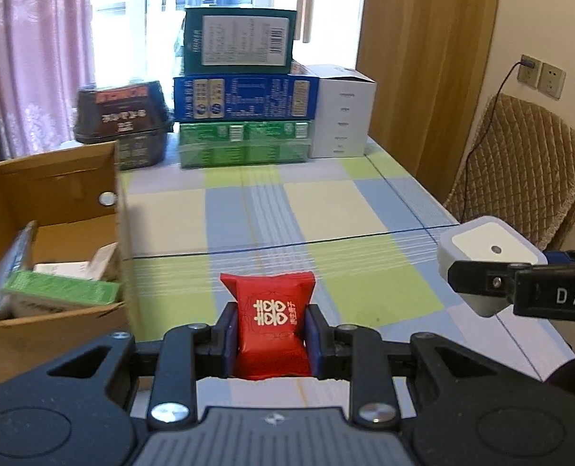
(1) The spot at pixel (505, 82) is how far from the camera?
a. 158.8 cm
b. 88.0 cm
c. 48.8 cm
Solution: b
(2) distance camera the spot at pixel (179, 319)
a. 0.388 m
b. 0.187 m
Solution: a
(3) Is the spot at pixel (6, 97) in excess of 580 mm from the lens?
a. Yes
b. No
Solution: a
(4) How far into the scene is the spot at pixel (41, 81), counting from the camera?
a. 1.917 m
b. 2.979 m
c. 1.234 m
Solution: c
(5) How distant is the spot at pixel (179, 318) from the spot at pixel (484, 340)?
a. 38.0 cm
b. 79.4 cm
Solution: a
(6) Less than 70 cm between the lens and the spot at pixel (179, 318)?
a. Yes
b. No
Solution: a
